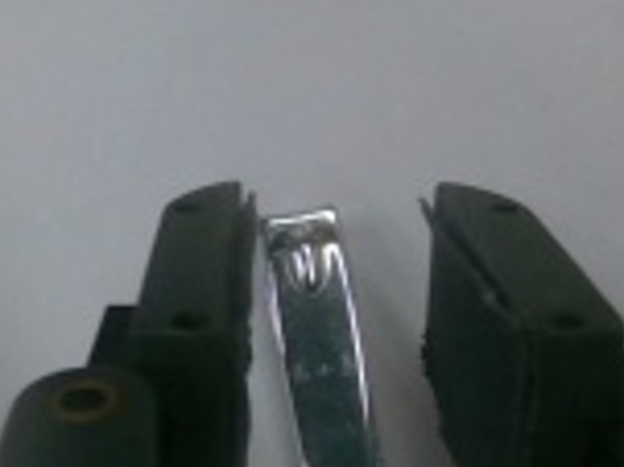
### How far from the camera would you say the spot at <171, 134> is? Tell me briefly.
Depth: 149 mm.

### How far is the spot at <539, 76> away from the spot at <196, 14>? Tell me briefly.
61 mm or so.

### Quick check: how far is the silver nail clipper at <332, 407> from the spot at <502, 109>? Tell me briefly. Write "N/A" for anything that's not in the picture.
approx 64 mm

